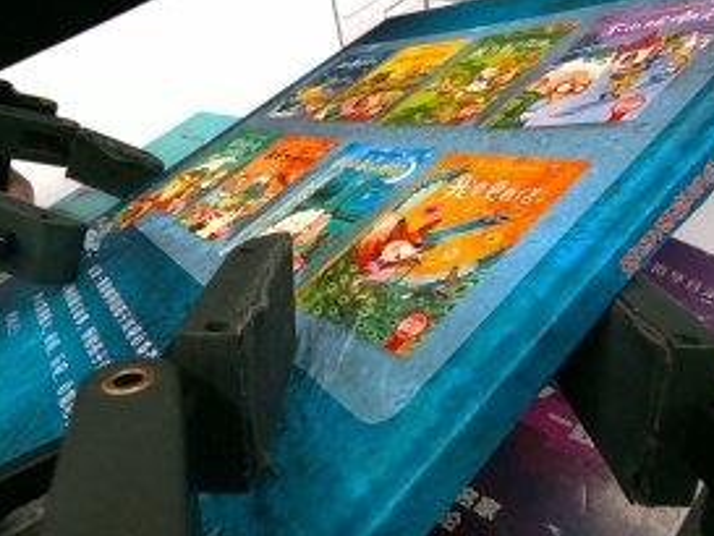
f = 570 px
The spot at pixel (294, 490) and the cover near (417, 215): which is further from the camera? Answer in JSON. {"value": "cover near (417, 215)"}
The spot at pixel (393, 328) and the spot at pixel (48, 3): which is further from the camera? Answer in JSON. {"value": "spot at pixel (48, 3)"}
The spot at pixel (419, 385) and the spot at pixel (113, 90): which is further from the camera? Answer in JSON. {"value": "spot at pixel (113, 90)"}
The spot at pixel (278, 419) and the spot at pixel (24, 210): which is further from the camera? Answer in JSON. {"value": "spot at pixel (24, 210)"}
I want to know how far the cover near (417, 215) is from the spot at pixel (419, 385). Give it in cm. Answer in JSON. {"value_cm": 4.3}
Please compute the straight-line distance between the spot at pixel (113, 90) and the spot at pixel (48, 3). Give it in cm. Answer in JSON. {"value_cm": 66.8}
